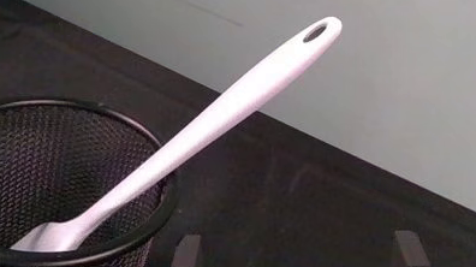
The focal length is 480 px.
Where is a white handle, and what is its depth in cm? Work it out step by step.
Position in the image: (278, 70)
Opposite edges: (82, 227), (339, 21)
Size in the image = √((339 - 82)² + (227 - 21)²) = 329 px
Actual size ≈ 12.9 cm
Depth = focal length · actual size / size in the image = 480 · 12.9 / 329 = 18.8 cm
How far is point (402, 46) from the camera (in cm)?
69.7
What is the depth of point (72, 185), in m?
0.216
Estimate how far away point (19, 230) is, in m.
0.209
